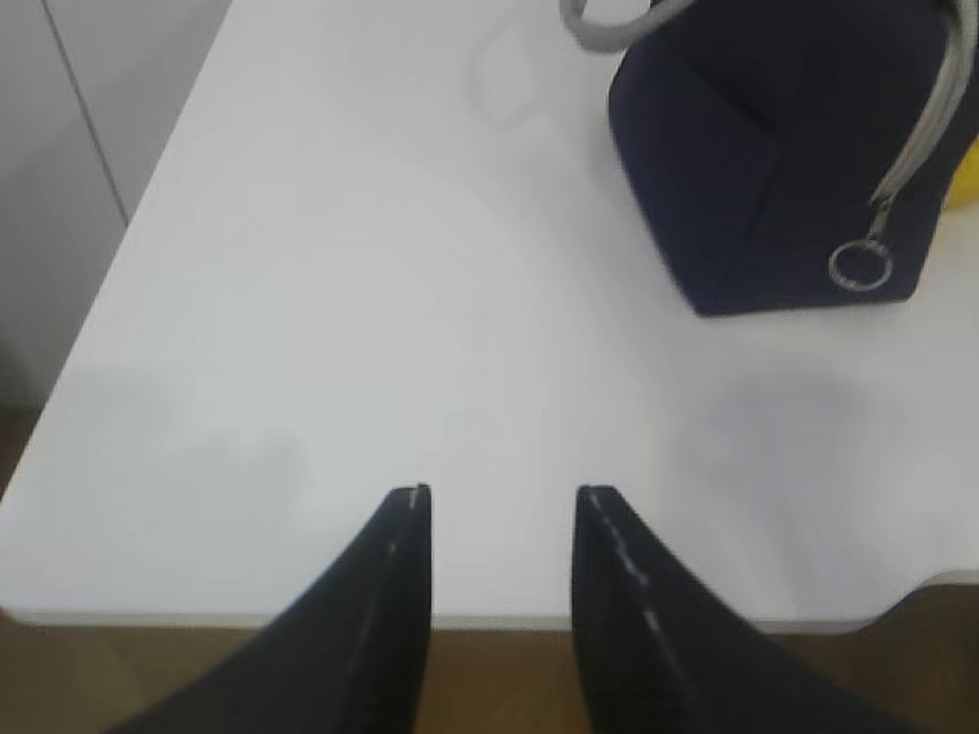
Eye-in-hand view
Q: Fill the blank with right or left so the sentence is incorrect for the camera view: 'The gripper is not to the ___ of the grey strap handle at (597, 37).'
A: left
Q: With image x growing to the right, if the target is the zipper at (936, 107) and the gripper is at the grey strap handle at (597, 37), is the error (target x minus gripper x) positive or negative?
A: positive
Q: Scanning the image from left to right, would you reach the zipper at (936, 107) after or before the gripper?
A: after
